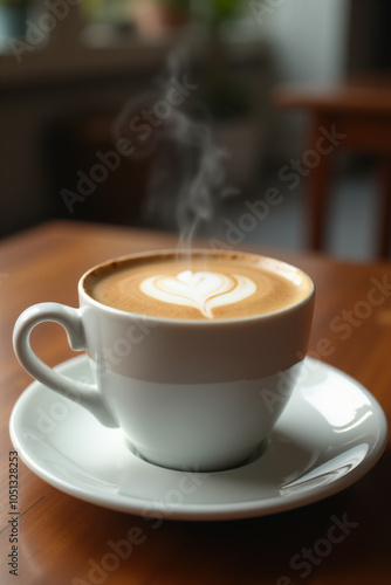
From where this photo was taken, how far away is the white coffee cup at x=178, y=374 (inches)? 14.5
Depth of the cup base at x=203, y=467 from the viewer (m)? 0.387
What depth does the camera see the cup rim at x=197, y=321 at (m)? 0.361
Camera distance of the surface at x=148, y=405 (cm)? 37.6
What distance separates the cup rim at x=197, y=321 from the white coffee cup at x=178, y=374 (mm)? 22
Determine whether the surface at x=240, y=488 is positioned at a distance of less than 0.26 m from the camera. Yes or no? No
